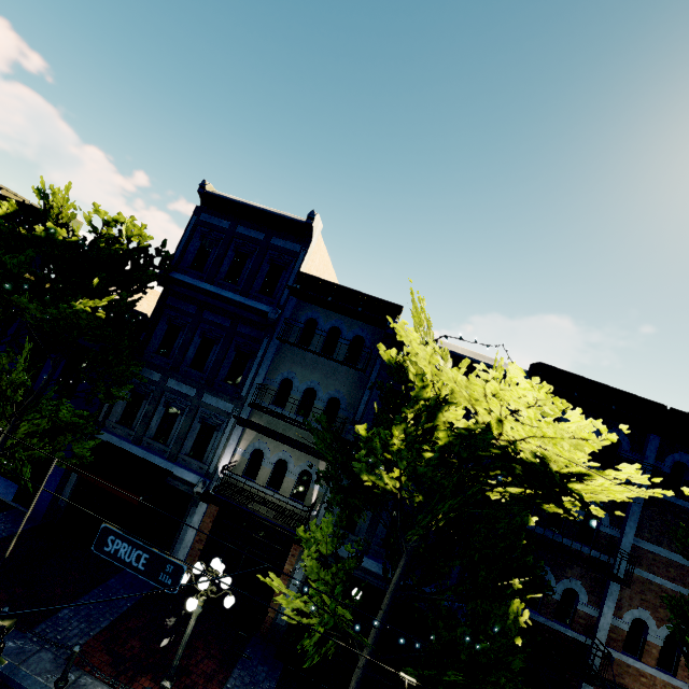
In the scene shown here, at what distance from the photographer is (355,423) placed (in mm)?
12203

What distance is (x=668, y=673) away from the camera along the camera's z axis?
10367 millimetres

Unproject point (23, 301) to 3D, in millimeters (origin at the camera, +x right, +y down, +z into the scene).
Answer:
(-8556, -1132, 9172)

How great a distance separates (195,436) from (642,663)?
1605 centimetres

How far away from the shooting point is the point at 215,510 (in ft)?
40.3

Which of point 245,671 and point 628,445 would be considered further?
point 628,445

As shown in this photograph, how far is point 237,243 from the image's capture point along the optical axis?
46.3 ft

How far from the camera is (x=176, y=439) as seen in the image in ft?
42.5

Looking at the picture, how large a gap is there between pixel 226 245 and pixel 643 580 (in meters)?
18.5

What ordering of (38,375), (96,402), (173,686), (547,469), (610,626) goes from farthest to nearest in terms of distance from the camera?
(38,375), (96,402), (610,626), (173,686), (547,469)

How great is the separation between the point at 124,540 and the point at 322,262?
42.4ft

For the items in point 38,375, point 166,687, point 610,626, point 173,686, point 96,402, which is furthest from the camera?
point 38,375

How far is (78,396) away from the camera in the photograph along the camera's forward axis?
12.4 m

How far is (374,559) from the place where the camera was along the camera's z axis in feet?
37.5

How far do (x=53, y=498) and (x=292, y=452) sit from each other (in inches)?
361

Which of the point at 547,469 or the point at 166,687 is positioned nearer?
the point at 547,469

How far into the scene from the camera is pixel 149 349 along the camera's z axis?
561 inches

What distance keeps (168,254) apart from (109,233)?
160 inches

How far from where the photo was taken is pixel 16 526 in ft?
39.4

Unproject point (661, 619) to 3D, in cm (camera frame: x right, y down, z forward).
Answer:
(970, 841, 1054)

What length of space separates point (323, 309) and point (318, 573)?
28.1ft

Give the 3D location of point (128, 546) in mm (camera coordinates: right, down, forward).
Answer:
(-3740, 3497, 5969)

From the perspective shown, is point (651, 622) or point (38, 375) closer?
point (651, 622)
